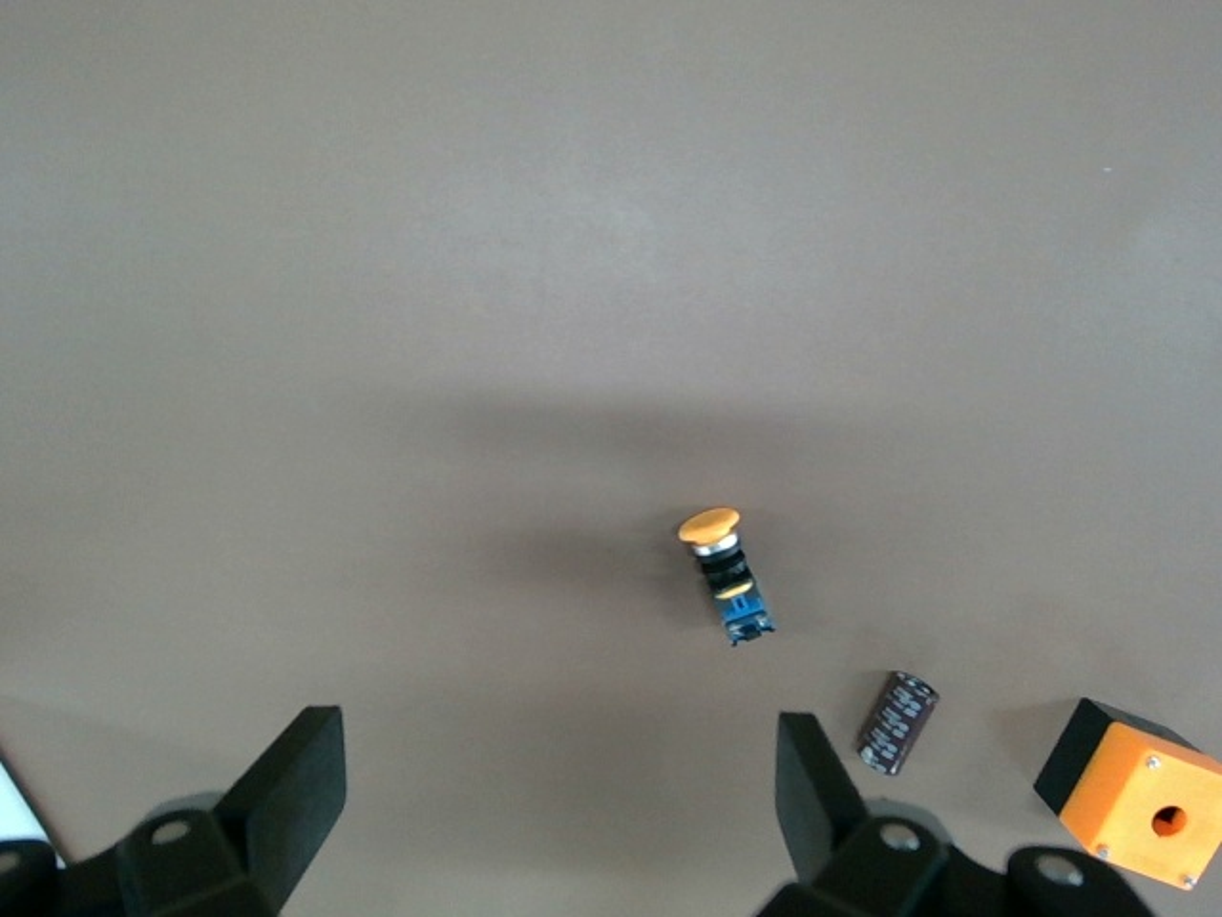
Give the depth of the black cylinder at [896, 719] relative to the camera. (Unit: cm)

47.4 cm

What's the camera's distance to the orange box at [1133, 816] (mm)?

442 mm

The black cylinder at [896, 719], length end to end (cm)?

6.5 cm

